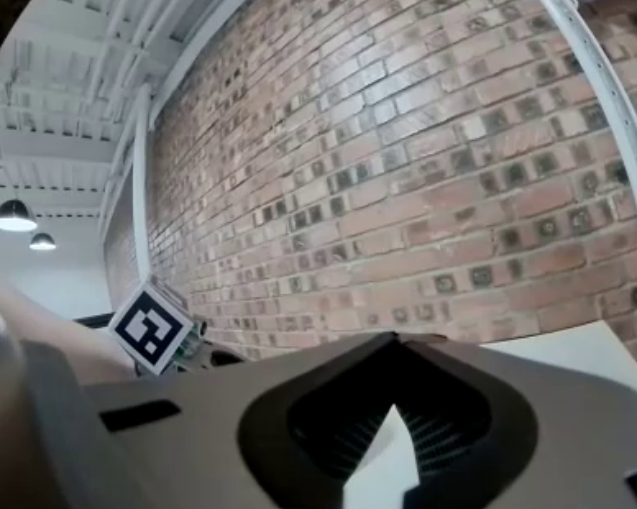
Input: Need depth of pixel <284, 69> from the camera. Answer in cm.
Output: 74.5 cm
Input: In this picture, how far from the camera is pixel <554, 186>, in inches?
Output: 12.1 in
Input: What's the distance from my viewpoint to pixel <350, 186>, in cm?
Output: 61.7 cm
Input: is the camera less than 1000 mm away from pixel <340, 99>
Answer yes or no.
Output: yes
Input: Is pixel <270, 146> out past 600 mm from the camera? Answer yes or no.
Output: yes
